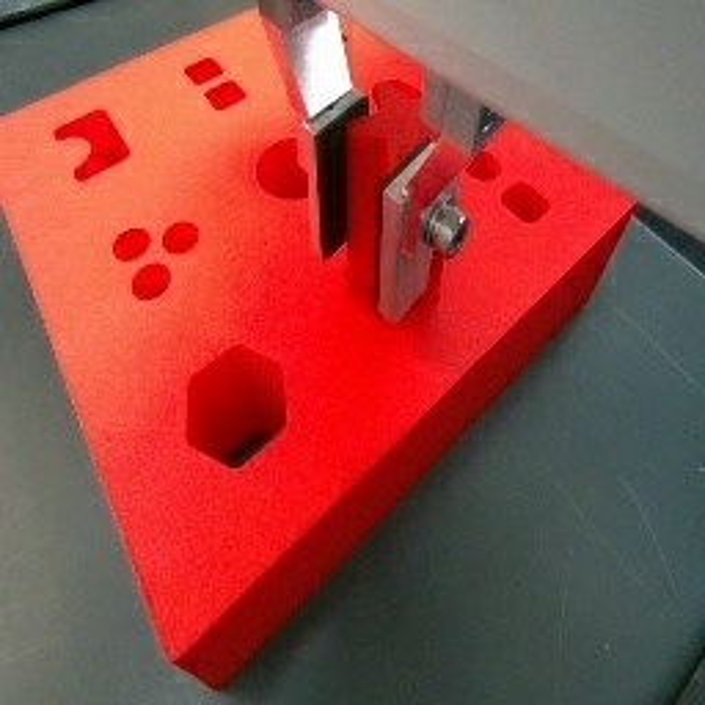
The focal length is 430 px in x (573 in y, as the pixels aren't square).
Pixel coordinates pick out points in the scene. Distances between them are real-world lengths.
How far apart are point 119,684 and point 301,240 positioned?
0.469 feet

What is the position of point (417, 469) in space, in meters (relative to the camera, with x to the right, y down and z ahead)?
(0.030, 0.036, 0.176)

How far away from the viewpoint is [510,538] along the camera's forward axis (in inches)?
6.94

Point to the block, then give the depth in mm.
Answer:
[304,469], 135 mm

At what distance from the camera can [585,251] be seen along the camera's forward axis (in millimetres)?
179

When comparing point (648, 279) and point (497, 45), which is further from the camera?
point (648, 279)

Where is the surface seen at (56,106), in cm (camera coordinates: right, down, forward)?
(-15.4, -9.9, 22.7)

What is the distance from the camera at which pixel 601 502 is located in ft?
0.60

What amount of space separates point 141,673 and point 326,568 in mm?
73

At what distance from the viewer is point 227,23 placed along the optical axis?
0.27 m

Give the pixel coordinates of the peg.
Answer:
(375, 188)

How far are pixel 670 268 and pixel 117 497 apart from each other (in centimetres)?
28.8

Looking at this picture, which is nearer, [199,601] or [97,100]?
[199,601]

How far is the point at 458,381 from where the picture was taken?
5.94 inches

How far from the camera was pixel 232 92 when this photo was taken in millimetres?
240

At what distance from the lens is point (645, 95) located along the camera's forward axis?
58 mm

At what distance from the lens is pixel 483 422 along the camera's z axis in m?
0.20

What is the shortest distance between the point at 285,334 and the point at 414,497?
7.7cm

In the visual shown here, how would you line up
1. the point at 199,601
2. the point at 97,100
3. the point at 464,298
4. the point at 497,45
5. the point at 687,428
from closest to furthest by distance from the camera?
the point at 497,45 → the point at 199,601 → the point at 464,298 → the point at 687,428 → the point at 97,100
